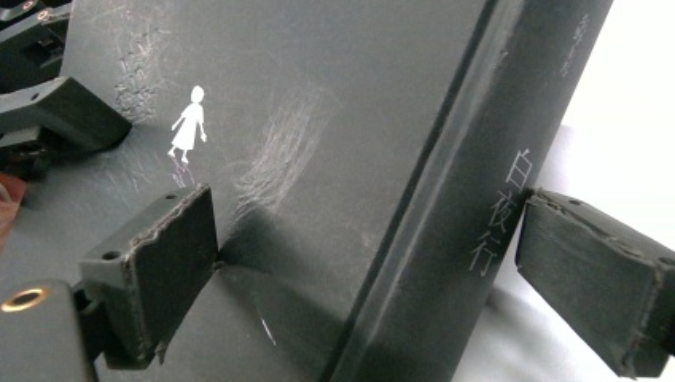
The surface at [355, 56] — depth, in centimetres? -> 8 centimetres
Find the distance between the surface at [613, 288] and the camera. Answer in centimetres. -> 6 centimetres
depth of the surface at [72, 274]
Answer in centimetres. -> 11 centimetres
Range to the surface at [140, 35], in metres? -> 0.11 metres
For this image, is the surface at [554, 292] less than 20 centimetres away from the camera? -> yes
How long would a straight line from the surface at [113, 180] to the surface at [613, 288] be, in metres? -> 0.13 metres
